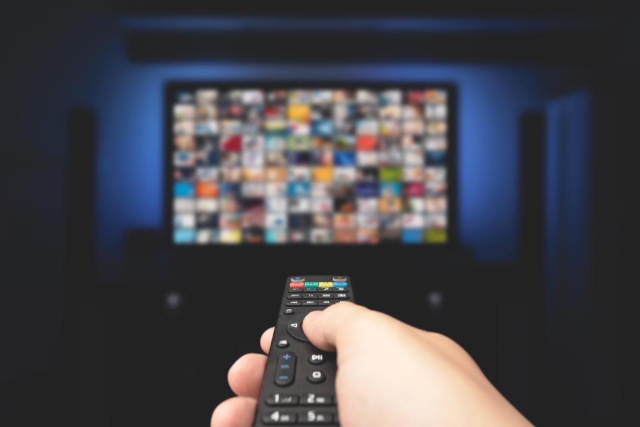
[INFO] the television @ x=309, y=164 measured length (meters): 1.22
[INFO] the television @ x=309, y=164 camera distance (meters): 1.90
